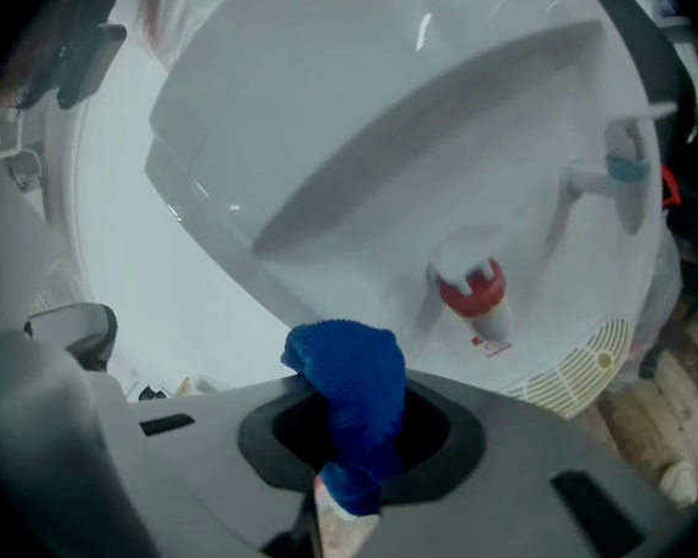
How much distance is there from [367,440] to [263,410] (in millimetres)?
42

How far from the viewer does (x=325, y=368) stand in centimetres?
7.3

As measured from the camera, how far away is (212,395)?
0.065 m

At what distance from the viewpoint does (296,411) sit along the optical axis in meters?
0.064

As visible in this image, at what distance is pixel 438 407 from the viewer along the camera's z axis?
0.190 ft

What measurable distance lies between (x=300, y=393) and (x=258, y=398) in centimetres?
1.9

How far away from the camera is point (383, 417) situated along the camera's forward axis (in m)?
0.062

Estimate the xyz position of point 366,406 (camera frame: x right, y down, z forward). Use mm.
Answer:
(6, 50, 63)

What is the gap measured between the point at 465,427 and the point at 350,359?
0.164 feet

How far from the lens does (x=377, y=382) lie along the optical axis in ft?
0.225

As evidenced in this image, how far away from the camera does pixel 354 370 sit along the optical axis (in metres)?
0.070

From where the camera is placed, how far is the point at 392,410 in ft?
0.212

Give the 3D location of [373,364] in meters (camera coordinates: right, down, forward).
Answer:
(0.010, 0.036, 0.072)

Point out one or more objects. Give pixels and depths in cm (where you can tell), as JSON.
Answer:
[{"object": "blue cloth", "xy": [352, 390], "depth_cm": 6.7}, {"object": "water dispenser", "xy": [375, 117]}]

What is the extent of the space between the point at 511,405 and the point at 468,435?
0.028 metres
